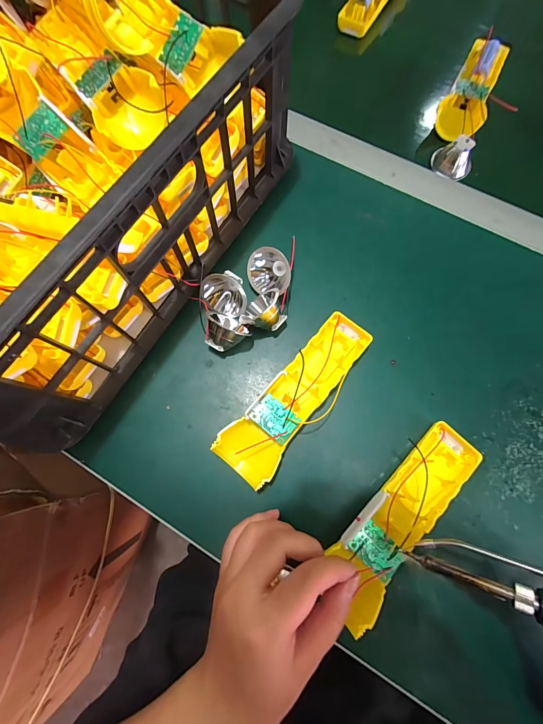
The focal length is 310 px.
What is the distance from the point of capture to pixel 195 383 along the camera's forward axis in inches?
11.32

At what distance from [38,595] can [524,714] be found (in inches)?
21.19

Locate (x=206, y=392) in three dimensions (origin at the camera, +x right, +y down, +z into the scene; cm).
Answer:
(-6.0, 2.8, 28.6)

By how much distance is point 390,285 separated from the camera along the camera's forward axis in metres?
0.318

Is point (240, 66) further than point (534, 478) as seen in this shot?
No

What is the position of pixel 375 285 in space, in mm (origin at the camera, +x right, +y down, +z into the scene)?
(106, -78, 318)

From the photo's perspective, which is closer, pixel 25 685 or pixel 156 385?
pixel 156 385

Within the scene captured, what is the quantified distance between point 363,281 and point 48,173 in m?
0.286

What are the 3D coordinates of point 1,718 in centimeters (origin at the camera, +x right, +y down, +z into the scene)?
(-34.5, 45.7, 39.9)

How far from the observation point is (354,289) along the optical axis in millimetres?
317

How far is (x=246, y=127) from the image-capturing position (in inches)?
10.17

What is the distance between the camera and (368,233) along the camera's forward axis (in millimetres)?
332

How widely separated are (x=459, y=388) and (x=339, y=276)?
6.14 inches

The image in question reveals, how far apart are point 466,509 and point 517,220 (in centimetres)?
29.5

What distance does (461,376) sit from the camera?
286 mm

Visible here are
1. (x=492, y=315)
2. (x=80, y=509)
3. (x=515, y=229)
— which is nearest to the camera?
(x=492, y=315)

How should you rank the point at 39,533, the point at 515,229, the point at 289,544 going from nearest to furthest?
1. the point at 289,544
2. the point at 515,229
3. the point at 39,533

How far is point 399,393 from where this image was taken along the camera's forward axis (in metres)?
0.286

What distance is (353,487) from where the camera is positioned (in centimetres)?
26.3

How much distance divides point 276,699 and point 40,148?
1.287 ft

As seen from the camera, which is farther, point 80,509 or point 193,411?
point 80,509

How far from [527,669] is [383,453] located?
17.5 centimetres

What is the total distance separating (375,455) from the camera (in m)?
0.271
